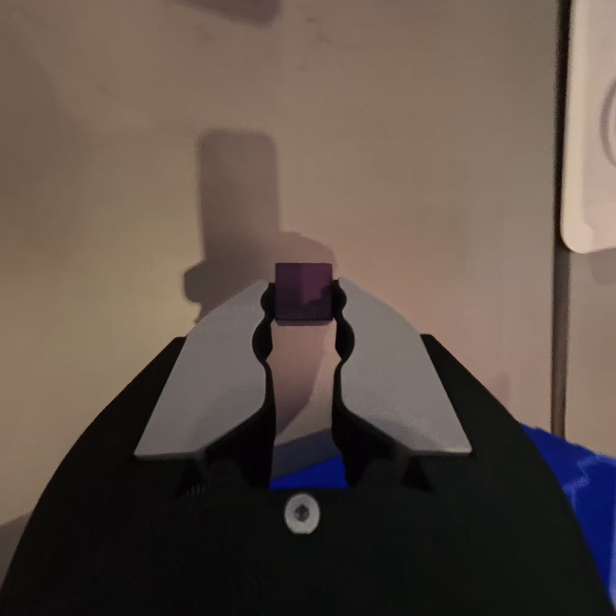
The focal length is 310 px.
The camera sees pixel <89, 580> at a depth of forty-four millimetres.
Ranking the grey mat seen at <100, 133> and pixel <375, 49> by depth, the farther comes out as pixel <375, 49>.
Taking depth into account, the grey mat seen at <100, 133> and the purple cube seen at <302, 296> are one hundred fifty-one millimetres apart.
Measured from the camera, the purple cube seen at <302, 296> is one hundred twenty-seven millimetres away.
